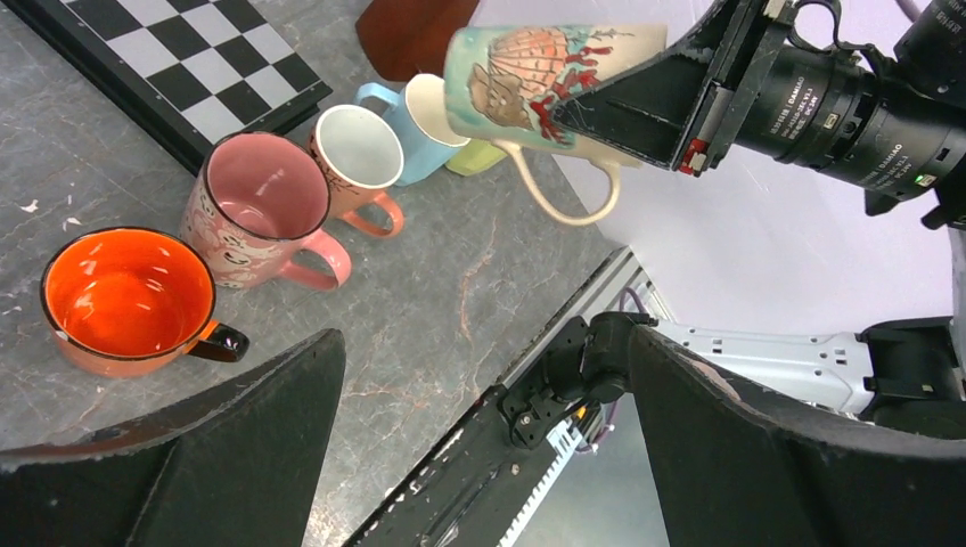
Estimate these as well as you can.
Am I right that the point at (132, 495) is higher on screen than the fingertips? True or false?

False

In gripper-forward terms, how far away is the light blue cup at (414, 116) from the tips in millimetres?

~336 mm

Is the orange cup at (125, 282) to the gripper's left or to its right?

Left

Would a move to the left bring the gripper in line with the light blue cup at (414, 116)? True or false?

True

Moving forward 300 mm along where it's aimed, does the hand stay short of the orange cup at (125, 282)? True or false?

False

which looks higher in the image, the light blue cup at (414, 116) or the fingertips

The light blue cup at (414, 116)

